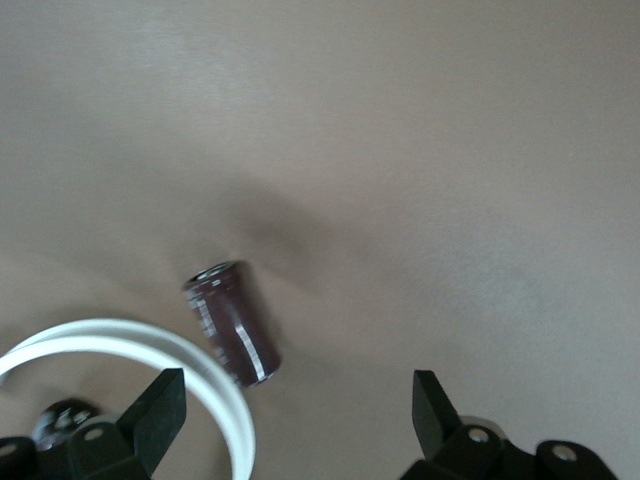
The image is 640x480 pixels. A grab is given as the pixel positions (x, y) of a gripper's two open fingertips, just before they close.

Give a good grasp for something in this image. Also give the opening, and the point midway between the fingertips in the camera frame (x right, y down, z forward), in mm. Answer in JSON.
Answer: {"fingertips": [[202, 335], [277, 300]], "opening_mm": 47, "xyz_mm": [-46, 41, 213]}

